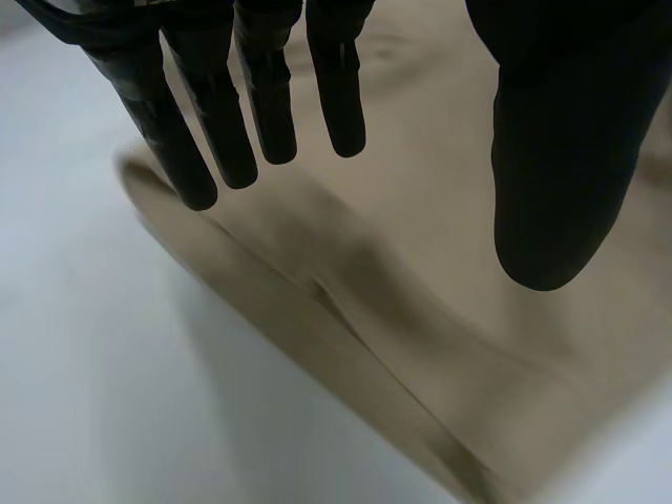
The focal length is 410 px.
Prompt: The spot at (88, 421) — depth?
Response: 18.1 cm

Prompt: The spot at (1, 202) — depth?
Response: 30.0 cm

Prompt: The spot at (122, 371) — depth?
Response: 19.3 cm

Prompt: The spot at (168, 373) — depth?
Response: 19.4 cm

Prompt: The spot at (16, 248) — depth?
Response: 25.9 cm

Prompt: The spot at (37, 392) — depth?
Response: 19.2 cm

Prompt: If I drew a straight line from the spot at (1, 202) to the spot at (16, 248), how long would it be?
Response: 6.9 cm

